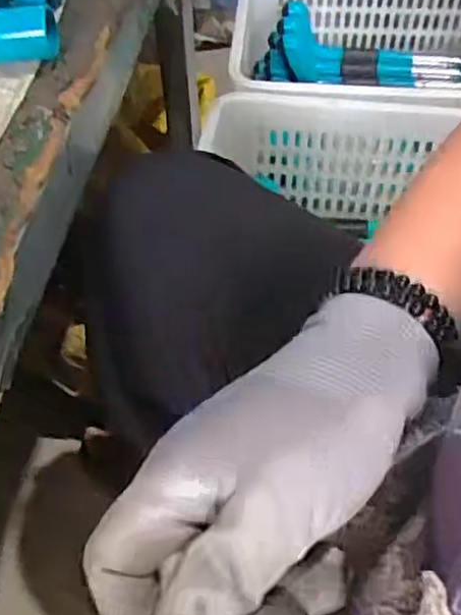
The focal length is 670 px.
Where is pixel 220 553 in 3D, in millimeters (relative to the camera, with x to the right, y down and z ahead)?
(-3, 74, 208)

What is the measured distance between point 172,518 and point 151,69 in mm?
678

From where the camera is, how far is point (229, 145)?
882 millimetres

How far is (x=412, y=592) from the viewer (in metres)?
0.260

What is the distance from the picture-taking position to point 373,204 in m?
0.941

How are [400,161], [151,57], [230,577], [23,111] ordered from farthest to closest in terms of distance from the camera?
[400,161], [151,57], [23,111], [230,577]

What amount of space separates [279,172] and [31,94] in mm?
596

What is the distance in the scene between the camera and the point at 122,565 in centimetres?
23.2

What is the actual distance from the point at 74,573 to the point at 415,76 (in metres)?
0.895

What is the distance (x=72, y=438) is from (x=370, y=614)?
65.8 centimetres

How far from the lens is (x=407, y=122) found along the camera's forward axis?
82.7 cm

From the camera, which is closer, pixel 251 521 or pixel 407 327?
pixel 251 521

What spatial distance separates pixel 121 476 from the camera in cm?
88.4

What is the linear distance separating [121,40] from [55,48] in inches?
3.00

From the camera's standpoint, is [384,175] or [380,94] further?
[384,175]

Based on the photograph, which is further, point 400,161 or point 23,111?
point 400,161

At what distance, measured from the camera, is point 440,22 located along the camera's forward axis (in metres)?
1.103

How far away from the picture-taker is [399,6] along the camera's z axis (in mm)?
1086

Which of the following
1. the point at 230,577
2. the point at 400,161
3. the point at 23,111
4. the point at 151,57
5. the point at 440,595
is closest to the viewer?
the point at 440,595

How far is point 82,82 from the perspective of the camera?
1.255ft

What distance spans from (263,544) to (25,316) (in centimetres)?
18.0

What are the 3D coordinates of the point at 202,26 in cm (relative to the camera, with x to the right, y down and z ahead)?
(-5.9, -58.1, 135.0)

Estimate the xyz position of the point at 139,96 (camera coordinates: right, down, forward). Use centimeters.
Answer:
(-11.4, -26.5, 82.2)
